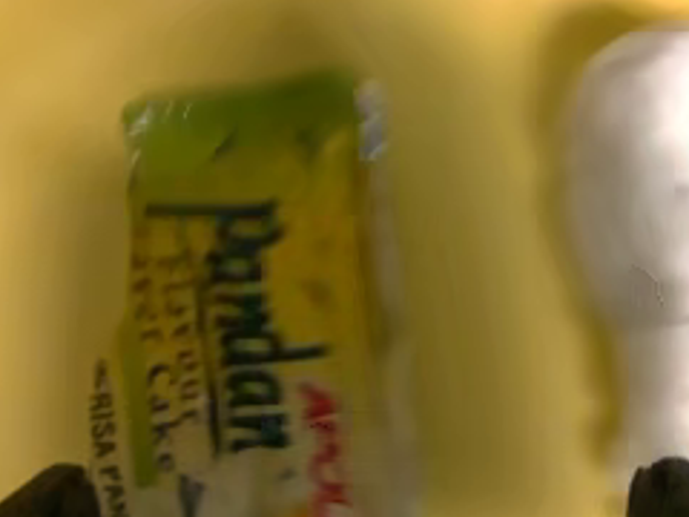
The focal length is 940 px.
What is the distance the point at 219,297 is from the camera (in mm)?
147

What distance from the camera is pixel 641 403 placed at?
0.476ft

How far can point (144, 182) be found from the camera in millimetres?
154

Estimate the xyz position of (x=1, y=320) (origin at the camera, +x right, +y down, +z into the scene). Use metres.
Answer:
(-0.057, 0.010, 0.158)

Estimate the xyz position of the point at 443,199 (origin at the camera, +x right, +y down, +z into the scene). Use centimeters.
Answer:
(1.8, -1.1, 16.5)

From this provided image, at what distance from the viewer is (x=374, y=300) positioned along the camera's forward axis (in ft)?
0.485

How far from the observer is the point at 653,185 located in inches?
5.29

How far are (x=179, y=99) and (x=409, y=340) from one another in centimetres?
5.7

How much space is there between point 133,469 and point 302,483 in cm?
2.6

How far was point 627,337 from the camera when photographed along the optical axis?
144 millimetres

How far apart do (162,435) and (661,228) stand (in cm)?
8.0

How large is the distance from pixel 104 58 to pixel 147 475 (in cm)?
7.1

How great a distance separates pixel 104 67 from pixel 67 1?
13 mm

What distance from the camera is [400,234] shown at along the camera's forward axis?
0.531 feet

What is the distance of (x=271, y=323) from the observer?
0.480ft

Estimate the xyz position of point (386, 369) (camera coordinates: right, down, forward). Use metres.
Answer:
(0.007, 0.017, 0.148)

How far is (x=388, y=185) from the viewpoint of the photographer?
163 millimetres
